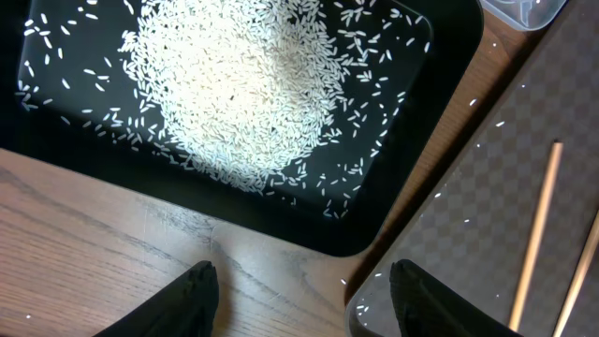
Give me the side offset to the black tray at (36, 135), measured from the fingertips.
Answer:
17.6 centimeters to the left
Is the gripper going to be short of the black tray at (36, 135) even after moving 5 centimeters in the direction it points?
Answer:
yep
